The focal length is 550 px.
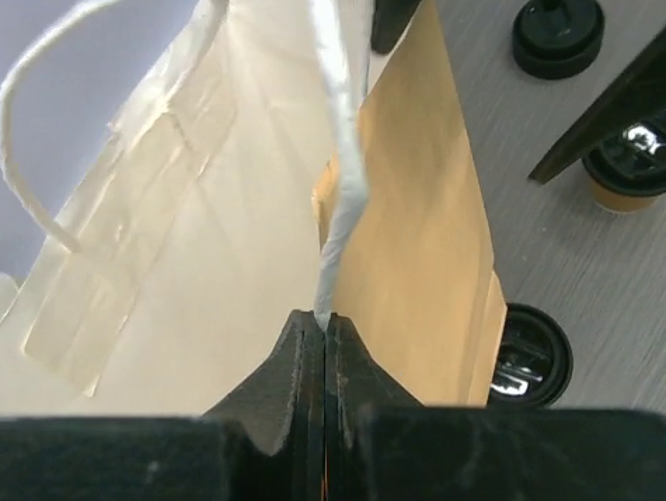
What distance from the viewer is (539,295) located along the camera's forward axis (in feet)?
1.74

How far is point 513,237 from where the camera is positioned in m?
0.55

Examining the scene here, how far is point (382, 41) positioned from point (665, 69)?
0.304 ft

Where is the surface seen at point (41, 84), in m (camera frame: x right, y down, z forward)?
(-0.351, -0.199, 0.660)

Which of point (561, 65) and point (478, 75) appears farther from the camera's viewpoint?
point (478, 75)

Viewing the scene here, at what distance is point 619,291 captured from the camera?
508 millimetres

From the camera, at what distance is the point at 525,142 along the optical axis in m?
0.57

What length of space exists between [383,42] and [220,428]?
0.18m

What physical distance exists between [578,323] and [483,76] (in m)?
0.28

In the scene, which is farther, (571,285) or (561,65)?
(561,65)

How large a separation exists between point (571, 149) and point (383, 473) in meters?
0.15

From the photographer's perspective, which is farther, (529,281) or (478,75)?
(478,75)

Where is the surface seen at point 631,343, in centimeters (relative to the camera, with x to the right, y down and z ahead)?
(27.0, 8.4, 49.4)

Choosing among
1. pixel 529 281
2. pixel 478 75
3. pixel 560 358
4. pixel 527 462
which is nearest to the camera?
pixel 527 462

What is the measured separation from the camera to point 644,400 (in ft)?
1.57

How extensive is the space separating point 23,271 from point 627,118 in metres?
0.80

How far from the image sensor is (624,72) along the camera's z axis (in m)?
0.14

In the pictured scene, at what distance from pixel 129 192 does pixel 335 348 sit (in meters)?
0.12

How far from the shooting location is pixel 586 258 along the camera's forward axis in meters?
0.52

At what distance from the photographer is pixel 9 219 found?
0.71 meters

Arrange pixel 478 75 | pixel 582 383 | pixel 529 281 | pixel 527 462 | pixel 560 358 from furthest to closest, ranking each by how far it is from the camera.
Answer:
1. pixel 478 75
2. pixel 529 281
3. pixel 582 383
4. pixel 560 358
5. pixel 527 462

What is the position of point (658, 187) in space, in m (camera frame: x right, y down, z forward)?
(0.255, -0.049, 0.428)

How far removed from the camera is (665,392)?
0.47 m
